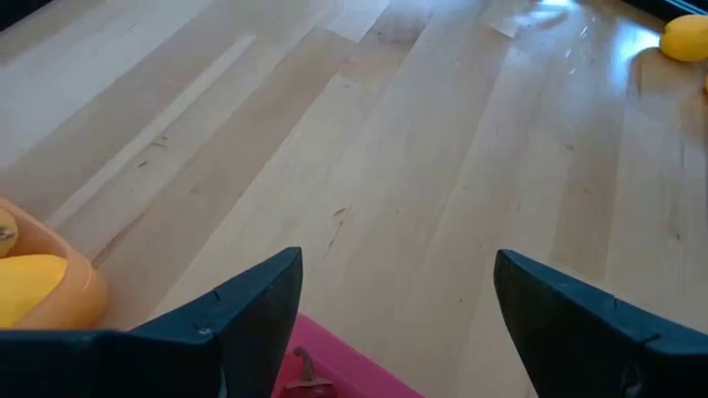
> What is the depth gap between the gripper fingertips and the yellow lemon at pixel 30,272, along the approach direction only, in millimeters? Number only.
50
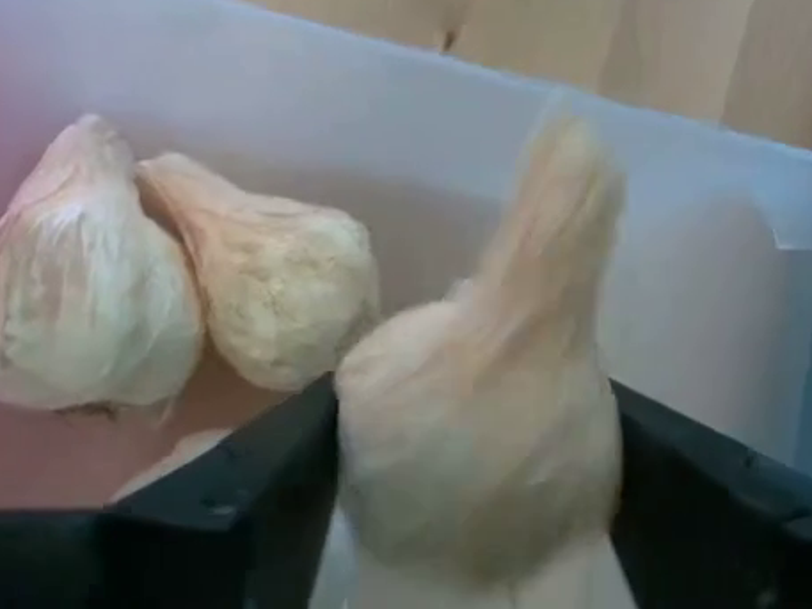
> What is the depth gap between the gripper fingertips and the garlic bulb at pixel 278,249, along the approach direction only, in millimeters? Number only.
12
